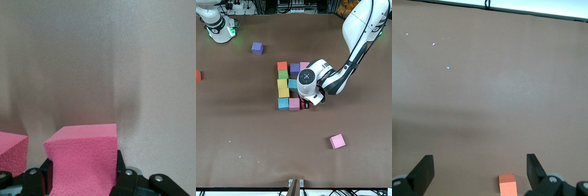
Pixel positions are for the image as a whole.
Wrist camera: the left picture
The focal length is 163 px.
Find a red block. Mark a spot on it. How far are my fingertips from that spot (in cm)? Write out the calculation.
Where the fingertips would meet: pixel (86, 163), depth: about 16.4 cm
Red block: pixel (83, 154), depth: about 12.1 cm
Forward = object depth - fingertip depth = 12.1 - 16.4 = -4.3 cm
Right of the fingertips: about 0.0 cm
Down from the fingertips: about -2.3 cm
Distance = sqrt(forward^2 + right^2 + down^2) = sqrt((-4.3)^2 + 0.0^2 + (-2.3)^2) = 4.9 cm
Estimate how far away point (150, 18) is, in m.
0.168
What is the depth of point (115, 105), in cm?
17.9
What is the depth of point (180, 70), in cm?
17.2
